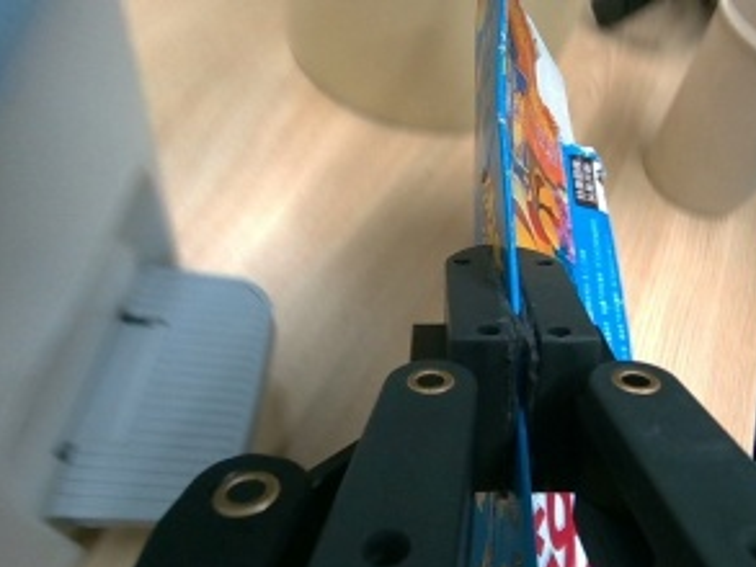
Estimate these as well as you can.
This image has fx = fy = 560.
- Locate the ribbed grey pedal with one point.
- 156,387
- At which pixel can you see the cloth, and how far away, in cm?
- not found
